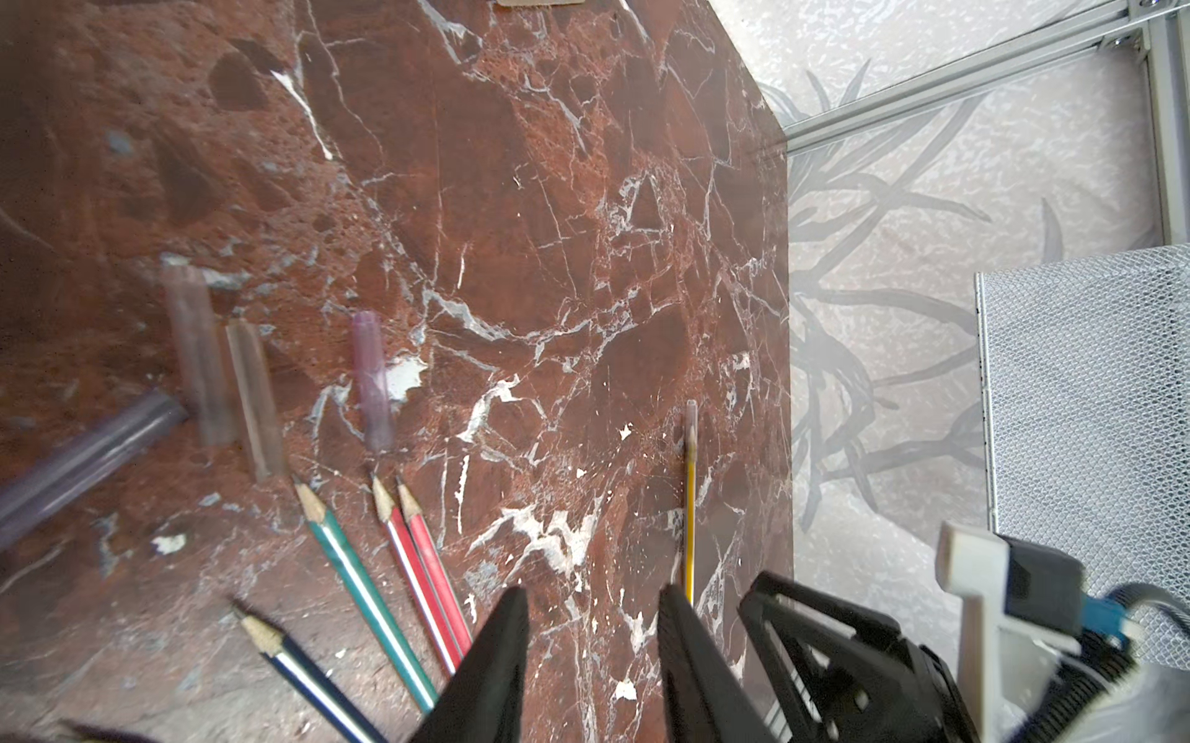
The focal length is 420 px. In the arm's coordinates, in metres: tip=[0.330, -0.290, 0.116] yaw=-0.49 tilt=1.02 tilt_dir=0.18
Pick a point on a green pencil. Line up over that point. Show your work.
Green pencil: pixel (320, 519)
Where the gripper would land: (388, 531)
Gap right in the picture ≈ -0.023 m
Gap up in the picture ≈ 0.008 m
Picture right, in the arm's axes = (cos(yaw), sin(yaw)) = (cos(-0.49), sin(-0.49)) = (0.882, -0.471)
Picture up, in the arm's axes = (-sin(yaw), cos(yaw)) = (0.471, 0.882)
Move = gap right × picture right + gap up × picture up = -0.023 × (0.882, -0.471) + 0.008 × (0.471, 0.882) = (-0.017, 0.018) m
Goal = tip + move = (0.330, -0.290) + (-0.017, 0.018) = (0.313, -0.272) m
Length of the move = √((-0.017)² + 0.018²) = 0.025 m
Lined up before moving (within 0.02 m)? 0.025 ≥ 0.02, so no
